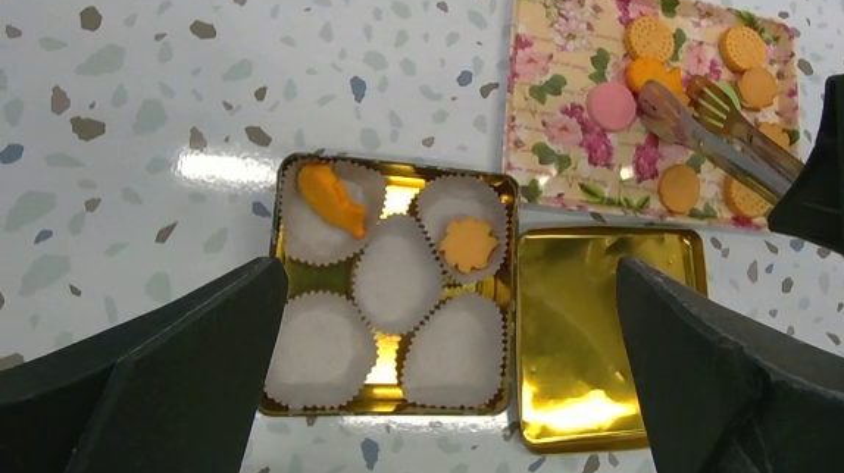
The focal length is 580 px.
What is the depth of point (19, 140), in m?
0.387
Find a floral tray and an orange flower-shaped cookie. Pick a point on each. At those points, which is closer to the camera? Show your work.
Floral tray: pixel (552, 66), depth ≈ 50.2 cm
Orange flower-shaped cookie: pixel (469, 244), depth ≈ 43.7 cm
Depths: 43.7 < 50.2
Answer: orange flower-shaped cookie
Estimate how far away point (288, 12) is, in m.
0.451
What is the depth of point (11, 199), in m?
0.380
